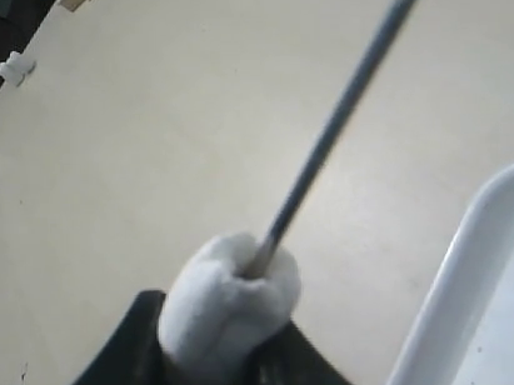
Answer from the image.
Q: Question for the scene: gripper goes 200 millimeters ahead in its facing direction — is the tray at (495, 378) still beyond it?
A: No
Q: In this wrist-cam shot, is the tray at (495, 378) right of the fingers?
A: Yes
